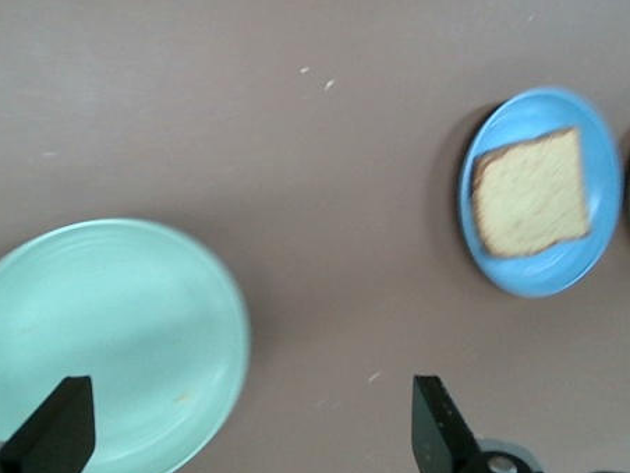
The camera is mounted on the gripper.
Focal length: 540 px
[request] Identify whether the end effector should move up or down in the wrist image to point at the bread slice.
A. down B. up
[reply] B. up
[request] What's the remaining forward stroke to the bread slice?
A. 34.8 cm B. 22.3 cm
[reply] A. 34.8 cm
[request] Relative to the gripper, how far over to the left or right is the bread slice?
A. 23.6 cm to the left B. 23.6 cm to the right
[reply] B. 23.6 cm to the right
